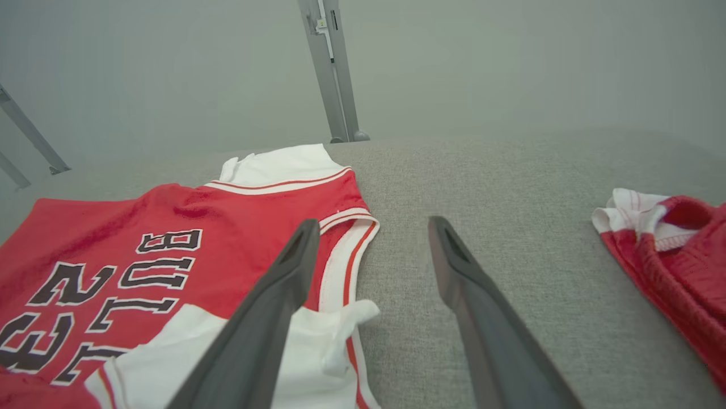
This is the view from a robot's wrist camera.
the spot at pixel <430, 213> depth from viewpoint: 23.1 centimeters
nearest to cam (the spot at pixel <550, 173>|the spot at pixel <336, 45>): the spot at pixel <550, 173>
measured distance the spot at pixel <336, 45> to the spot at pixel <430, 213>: 51.5 centimeters
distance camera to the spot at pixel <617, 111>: 58.0 centimeters
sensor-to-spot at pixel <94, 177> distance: 42.6 centimeters
